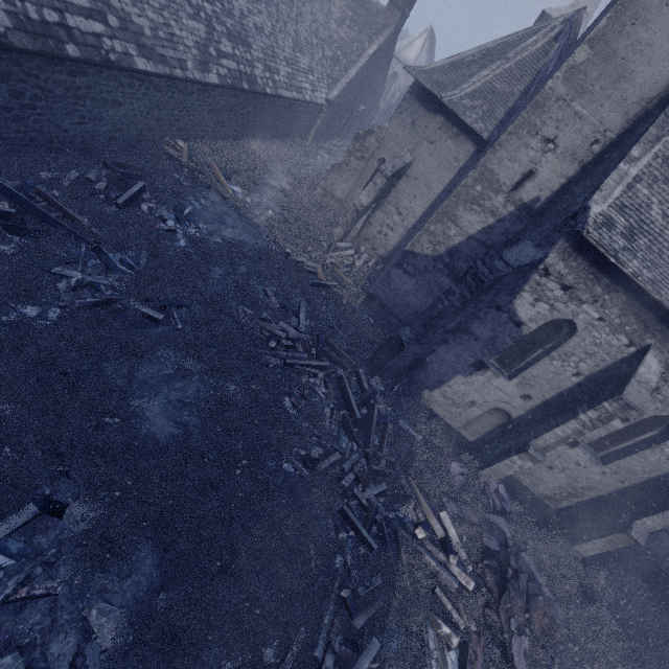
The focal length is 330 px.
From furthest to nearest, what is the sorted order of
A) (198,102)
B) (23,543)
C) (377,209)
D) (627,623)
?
1. (377,209)
2. (198,102)
3. (627,623)
4. (23,543)

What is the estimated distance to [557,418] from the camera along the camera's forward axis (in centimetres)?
999

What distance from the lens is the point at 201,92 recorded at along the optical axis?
13141 millimetres

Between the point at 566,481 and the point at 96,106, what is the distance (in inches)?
780

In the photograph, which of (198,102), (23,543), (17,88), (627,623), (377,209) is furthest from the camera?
(377,209)

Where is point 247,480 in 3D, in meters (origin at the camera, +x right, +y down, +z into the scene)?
(-1.78, 2.98, 6.84)

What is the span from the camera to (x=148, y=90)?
36.7ft

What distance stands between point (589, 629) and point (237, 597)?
1068cm

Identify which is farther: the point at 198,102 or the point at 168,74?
the point at 198,102

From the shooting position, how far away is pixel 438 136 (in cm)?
1384

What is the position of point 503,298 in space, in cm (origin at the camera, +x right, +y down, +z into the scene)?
(490, -105, 972)

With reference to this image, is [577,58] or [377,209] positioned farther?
[377,209]

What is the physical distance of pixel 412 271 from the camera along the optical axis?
1264cm

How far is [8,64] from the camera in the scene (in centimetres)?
772

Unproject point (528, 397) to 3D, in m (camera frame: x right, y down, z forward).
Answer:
(6.36, 2.07, 10.97)

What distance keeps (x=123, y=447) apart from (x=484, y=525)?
970 centimetres

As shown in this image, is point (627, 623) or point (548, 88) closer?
point (548, 88)

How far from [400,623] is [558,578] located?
6.54 m

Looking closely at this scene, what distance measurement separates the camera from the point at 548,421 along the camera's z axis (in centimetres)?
1023

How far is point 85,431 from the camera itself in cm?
589

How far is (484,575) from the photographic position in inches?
337

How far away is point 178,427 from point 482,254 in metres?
10.6

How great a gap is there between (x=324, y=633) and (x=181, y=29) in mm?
17719
